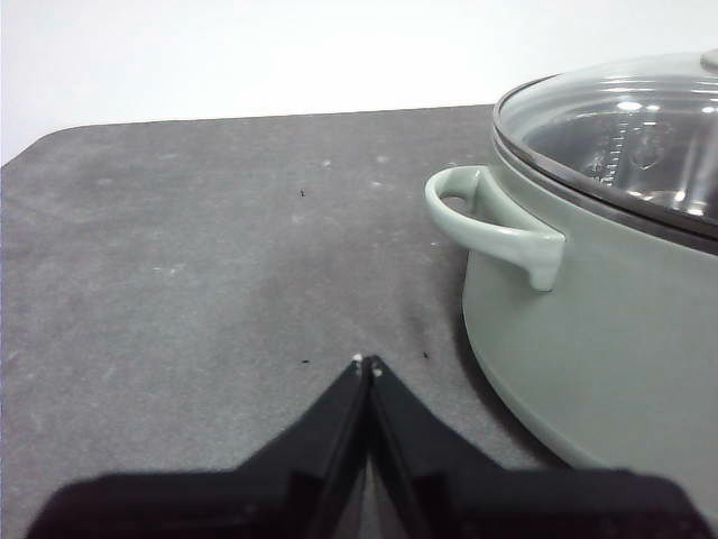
From where this photo was taken, how far away is the spot at [159, 177]? Use a full sentence.

Seen from the camera, the spot at [159, 177] lies at a depth of 53.7cm.

Camera-to-spot at [38, 343] range? Use a full sentence.

Relative to the camera, the spot at [38, 343] sits at a depth of 32.0cm.

Can you tell if the spot at [121, 34] is more than 40cm away from the camera?

Yes.

Going by depth from the camera, is the spot at [38, 305] the nearer one relative to the spot at [518, 179]?

No.

In this picture, how far from the camera is the spot at [512, 82]? Use a full sentence.

The spot at [512, 82] sits 73.0cm from the camera.

